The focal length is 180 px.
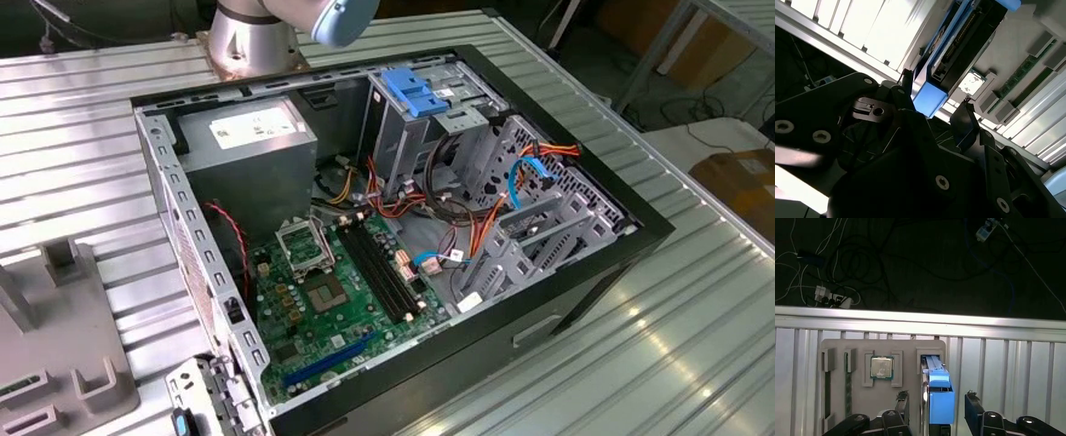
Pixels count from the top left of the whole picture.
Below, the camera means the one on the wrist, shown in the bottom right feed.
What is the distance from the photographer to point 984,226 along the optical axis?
1.095 m

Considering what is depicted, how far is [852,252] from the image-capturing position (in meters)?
1.120

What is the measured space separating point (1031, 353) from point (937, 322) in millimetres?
167

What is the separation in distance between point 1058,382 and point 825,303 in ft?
3.783

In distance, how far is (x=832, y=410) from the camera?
29.2 centimetres

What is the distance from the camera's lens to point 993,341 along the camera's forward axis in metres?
0.301

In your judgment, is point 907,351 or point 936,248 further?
point 936,248

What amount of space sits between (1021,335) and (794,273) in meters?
1.326

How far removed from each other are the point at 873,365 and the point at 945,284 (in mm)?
935

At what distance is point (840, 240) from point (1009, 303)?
114.0 cm

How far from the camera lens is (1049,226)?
111.7 cm

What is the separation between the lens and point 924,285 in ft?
3.682

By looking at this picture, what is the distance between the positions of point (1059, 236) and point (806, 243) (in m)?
1.597

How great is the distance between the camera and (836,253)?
3.682 feet

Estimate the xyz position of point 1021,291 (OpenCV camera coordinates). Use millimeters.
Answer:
(642, -238, 1132)

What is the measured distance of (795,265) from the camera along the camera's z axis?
112.7cm

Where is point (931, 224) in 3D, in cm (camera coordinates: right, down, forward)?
(6.9, -64.9, 110.6)

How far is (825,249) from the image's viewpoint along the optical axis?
112.4 cm

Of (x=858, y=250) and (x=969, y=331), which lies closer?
(x=969, y=331)

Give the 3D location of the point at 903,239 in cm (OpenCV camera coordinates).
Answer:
(-10.9, -55.8, 111.1)
